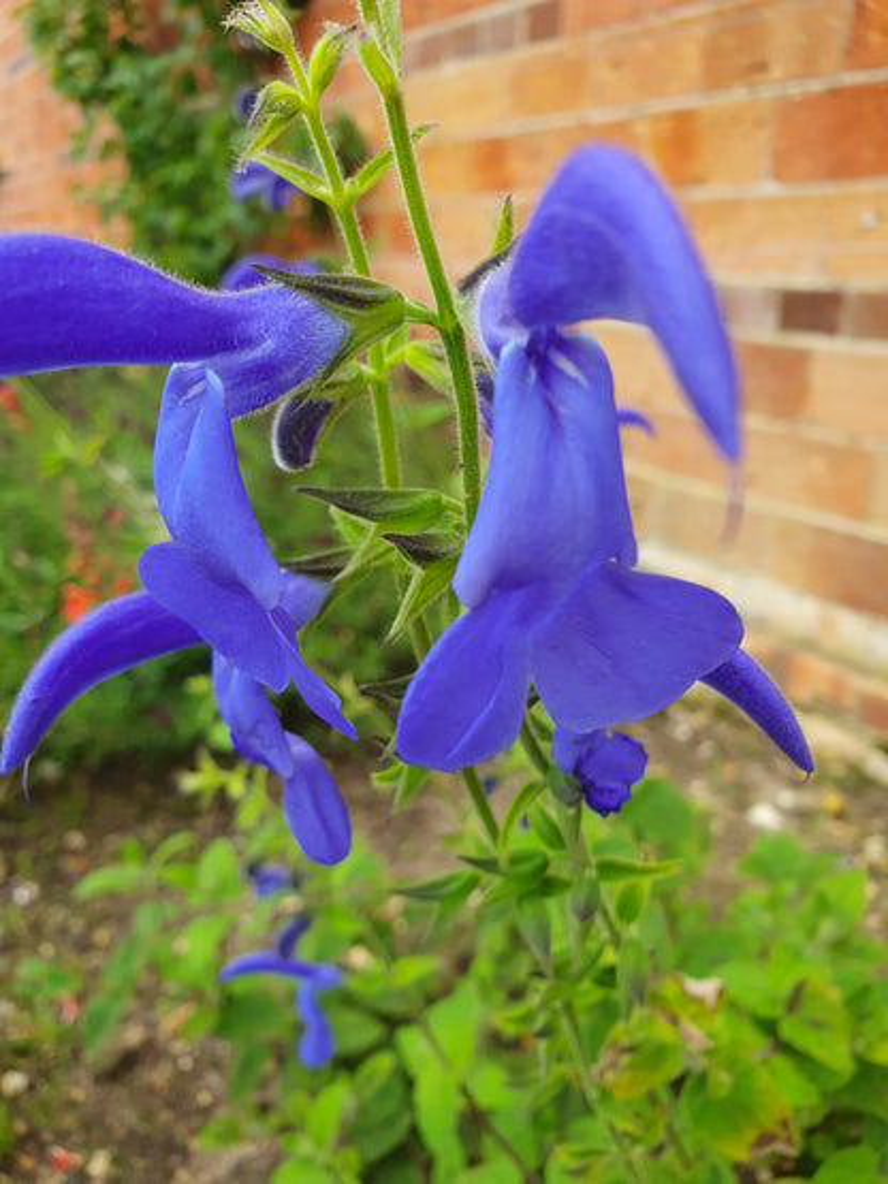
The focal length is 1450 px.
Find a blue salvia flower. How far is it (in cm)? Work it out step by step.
Pixel: (577, 491)
Edges: (560, 726), (615, 150)
Span in pixels = √((615 − 560)² + (726 − 150)²) = 579 px
Real span ≈ 4.6 cm
Distance from the camera = focal length × real span / span in pixels = 1450 × 4.6 / 579 = 11.5 cm
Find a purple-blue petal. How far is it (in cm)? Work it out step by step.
Pixel: (628, 274)
Edges: (551, 182), (739, 453)
Span in pixels = √((739 − 551)² + (453 − 182)²) = 330 px
Real span ≈ 2.4 cm
Distance from the camera = focal length × real span / span in pixels = 1450 × 2.4 / 330 = 10.5 cm
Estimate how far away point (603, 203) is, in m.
0.11
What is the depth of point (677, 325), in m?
0.10
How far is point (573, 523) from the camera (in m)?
0.12
